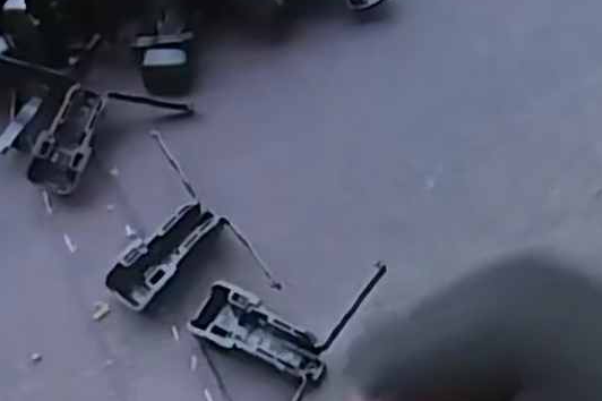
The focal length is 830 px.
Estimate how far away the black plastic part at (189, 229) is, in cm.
31.7
